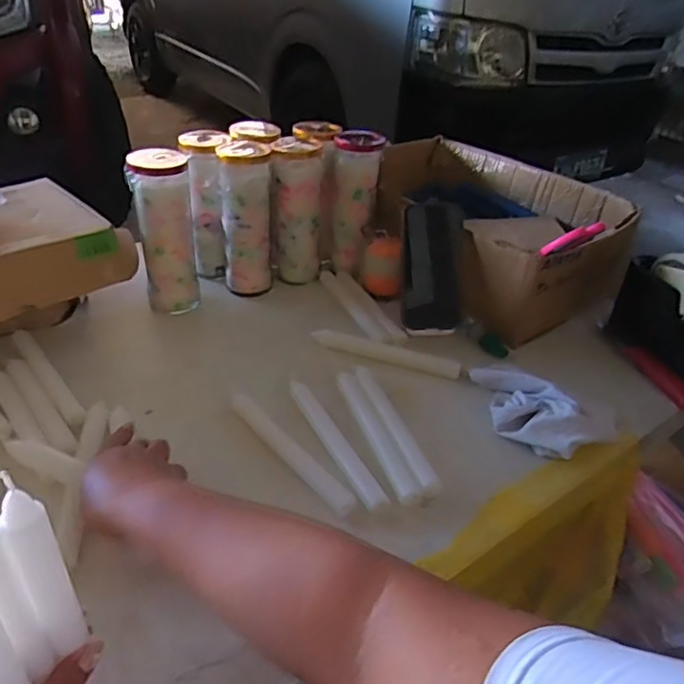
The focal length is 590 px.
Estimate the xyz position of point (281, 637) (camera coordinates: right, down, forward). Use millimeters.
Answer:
(-36, 176, 349)

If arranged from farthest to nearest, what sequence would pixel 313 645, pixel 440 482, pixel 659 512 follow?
1. pixel 659 512
2. pixel 440 482
3. pixel 313 645

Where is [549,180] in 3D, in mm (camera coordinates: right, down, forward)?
(359, -279, 1017)

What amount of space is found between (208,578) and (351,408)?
30.5cm

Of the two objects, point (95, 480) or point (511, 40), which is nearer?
point (95, 480)

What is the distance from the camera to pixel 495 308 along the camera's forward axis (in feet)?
2.576

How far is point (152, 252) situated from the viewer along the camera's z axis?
773 mm

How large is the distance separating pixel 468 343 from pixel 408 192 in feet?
1.778

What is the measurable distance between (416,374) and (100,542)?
15.23 inches

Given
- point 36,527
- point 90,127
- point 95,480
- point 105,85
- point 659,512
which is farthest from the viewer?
point 105,85

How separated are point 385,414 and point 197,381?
8.99 inches

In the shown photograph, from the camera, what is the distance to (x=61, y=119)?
1.950m

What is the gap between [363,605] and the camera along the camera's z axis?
326mm

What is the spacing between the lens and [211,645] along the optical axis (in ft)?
1.422

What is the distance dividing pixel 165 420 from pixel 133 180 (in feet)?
1.000

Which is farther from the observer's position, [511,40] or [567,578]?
[511,40]

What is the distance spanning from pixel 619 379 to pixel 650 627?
0.300 meters

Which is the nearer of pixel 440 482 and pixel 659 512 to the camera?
pixel 440 482

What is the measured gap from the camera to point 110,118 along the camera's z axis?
86.30 inches

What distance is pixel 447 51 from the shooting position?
2.297 m

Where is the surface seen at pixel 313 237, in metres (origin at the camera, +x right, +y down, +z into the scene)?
(-0.043, -0.155, 0.876)

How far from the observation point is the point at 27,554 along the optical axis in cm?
30.7

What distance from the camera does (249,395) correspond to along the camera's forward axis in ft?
2.183
